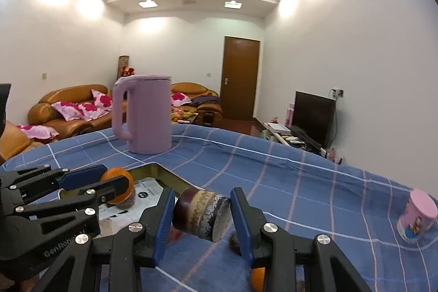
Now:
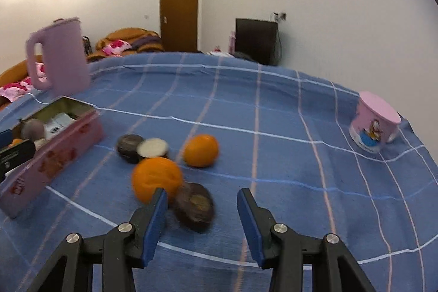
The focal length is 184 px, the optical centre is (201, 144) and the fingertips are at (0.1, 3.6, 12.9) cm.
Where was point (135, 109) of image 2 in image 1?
[228, 194]
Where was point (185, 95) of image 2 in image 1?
[273, 188]
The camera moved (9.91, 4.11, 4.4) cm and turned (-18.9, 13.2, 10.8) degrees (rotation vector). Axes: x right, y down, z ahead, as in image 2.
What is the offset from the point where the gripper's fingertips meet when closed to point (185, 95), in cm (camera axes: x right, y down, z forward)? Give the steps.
Match in image 1: (273, 188)
Lens distortion: too large to triangulate
Estimated depth ≈ 35.2 cm
Right of the camera ≈ -3.2 cm
Down from the camera ≈ -9.6 cm
Offset = (right, down, depth) - fingertips = (-3.2, -9.6, 35.2) - (0.1, 3.6, 12.9) = (-3.3, -13.2, 22.3) cm
If I closed now, would that point be between the fingertips? no
